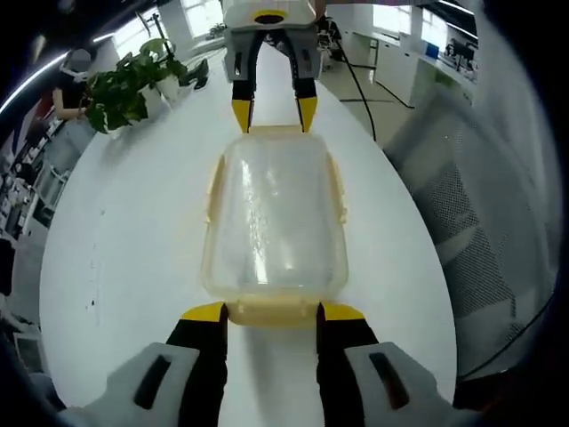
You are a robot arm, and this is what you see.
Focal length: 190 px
Q1. Depth estimate for the spot at pixel [418, 318], please.
A1. About 15.5 cm.

Q2. Depth estimate for the spot at pixel [199, 313], please.
A2. About 8.6 cm.

Q3. Depth estimate for the spot at pixel [385, 174], please.
A3. About 25.6 cm.

Q4. Depth estimate for the spot at pixel [343, 173], please.
A4. About 26.3 cm.

Q5. Depth estimate for the spot at pixel [169, 356], please.
A5. About 4.8 cm.

Q6. Depth estimate for the spot at pixel [148, 127], please.
A6. About 44.4 cm.

